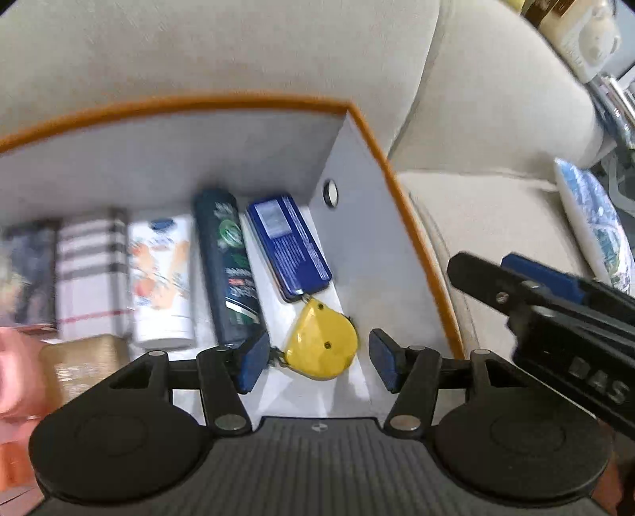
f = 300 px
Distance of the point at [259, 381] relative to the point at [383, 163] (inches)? 6.3 inches
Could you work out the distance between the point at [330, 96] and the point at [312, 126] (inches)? 3.8 inches
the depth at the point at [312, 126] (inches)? 7.5 inches
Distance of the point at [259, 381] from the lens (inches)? 7.5 inches
